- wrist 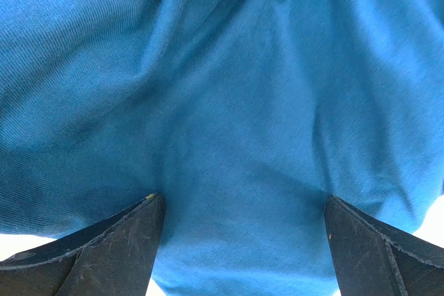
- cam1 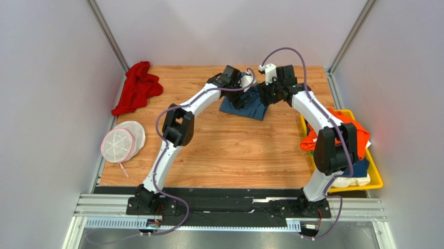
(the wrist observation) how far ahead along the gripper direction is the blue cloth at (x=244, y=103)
27 millimeters
